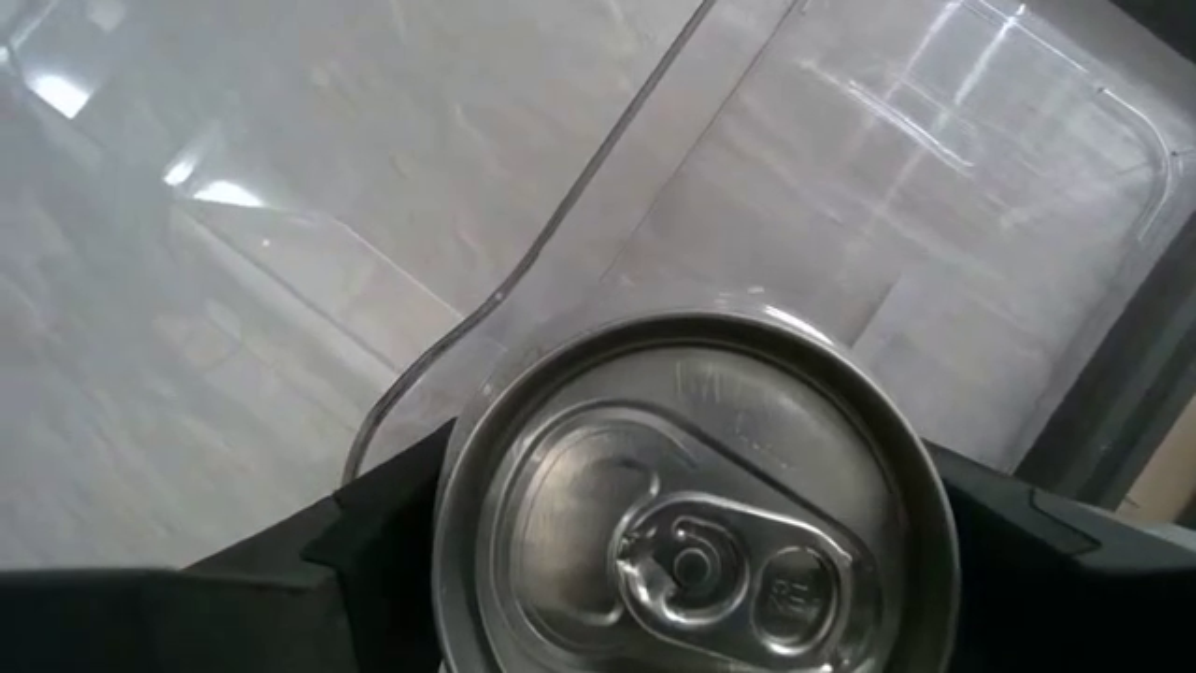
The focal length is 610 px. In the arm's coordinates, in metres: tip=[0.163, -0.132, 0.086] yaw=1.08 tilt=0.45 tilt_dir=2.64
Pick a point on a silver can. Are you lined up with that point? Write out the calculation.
Silver can: pixel (696, 524)
Spot straight below the gripper: (668, 439)
Error right in the picture ≈ 0.000 m
Error up in the picture ≈ -0.008 m
Picture right, in the arm's axes = (cos(yaw), sin(yaw)) = (cos(1.08), sin(1.08)) = (0.471, 0.882)
Picture up, in the arm's axes = (-sin(yaw), cos(yaw)) = (-0.882, 0.471)
Move = error right × picture right + error up × picture up = 0.000 × (0.471, 0.882) + (-0.008) × (-0.882, 0.471) = (0.007, -0.004) m
Target = tip + move = (0.163, -0.132) + (0.007, -0.004) = (0.170, -0.136) m
Length of the move = √(0.007² + (-0.004)²) = 0.008 m
Lined up (within 0.02 m)? 0.008 < 0.02, so yes
